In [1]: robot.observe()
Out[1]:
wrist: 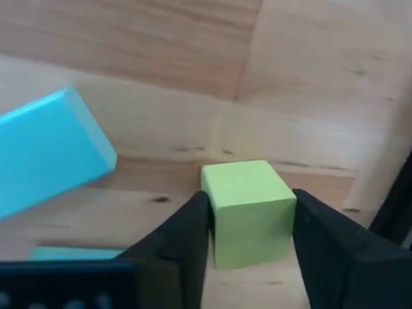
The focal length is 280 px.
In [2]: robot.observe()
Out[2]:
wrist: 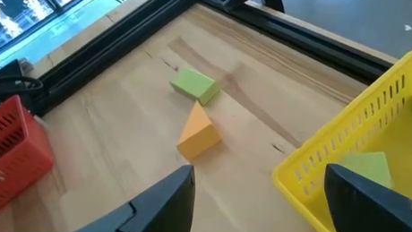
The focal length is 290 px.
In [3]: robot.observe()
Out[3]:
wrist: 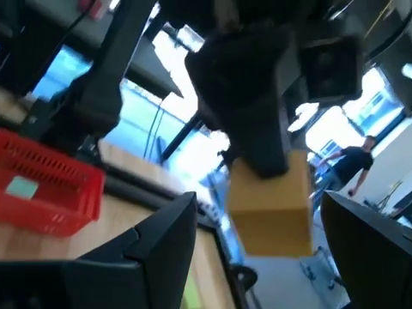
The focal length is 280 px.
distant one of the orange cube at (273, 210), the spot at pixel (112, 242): the orange cube at (273, 210)
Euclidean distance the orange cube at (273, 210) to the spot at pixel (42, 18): 0.79 meters
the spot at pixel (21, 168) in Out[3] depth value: 0.45 meters
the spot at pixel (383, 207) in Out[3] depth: 3.64 meters
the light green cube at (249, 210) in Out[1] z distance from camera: 0.09 meters
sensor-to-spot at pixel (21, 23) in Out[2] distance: 3.20 meters
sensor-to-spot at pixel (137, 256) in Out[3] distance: 0.06 meters
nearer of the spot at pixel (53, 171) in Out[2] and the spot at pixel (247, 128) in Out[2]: the spot at pixel (247, 128) in Out[2]
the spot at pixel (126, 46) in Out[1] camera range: 0.10 meters
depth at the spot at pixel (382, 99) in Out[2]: 0.21 meters
